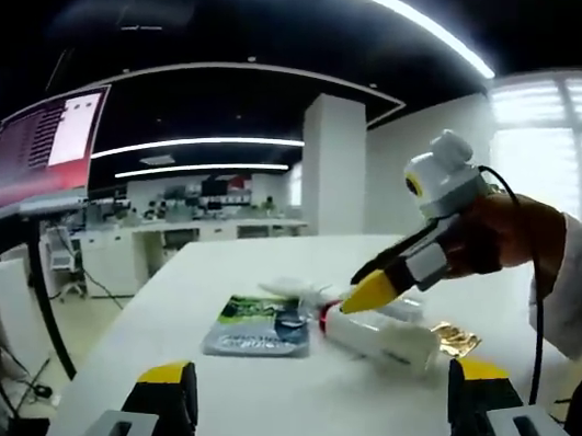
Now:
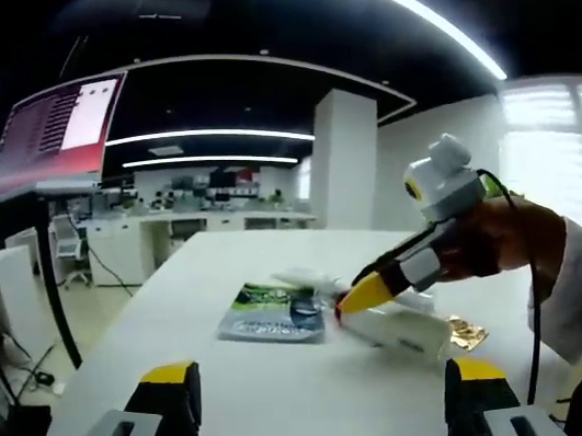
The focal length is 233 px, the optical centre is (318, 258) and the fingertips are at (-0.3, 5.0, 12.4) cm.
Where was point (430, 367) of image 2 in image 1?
[417, 379]
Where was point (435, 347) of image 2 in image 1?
[422, 359]
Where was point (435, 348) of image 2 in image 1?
[422, 360]
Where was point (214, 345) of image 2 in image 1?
[201, 358]
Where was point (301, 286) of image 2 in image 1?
[288, 297]
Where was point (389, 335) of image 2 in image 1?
[374, 347]
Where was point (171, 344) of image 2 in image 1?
[161, 355]
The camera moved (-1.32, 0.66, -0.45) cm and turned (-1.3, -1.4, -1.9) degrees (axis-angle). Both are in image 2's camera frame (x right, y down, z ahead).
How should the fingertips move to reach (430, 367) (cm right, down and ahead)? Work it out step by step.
In image 1: (417, 379)
Lens distortion: too large to triangulate
Estimated depth ≈ 18.7 cm
Right of the camera ≈ 10.6 cm
Down from the camera ≈ 10.4 cm
From the fingertips = (right, down, depth) − fingertips = (10.6, 10.4, 18.7) − (-0.3, 5.0, 12.4) = (10.9, 5.4, 6.3) cm
Between the fingers? no
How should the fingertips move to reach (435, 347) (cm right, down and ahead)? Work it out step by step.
In image 1: (422, 359)
Lens distortion: too large to triangulate
Estimated depth ≈ 17.8 cm
Right of the camera ≈ 10.4 cm
Down from the camera ≈ 7.9 cm
From the fingertips = (right, down, depth) − fingertips = (10.4, 7.9, 17.8) − (-0.3, 5.0, 12.4) = (10.7, 2.9, 5.4) cm
Between the fingers? no
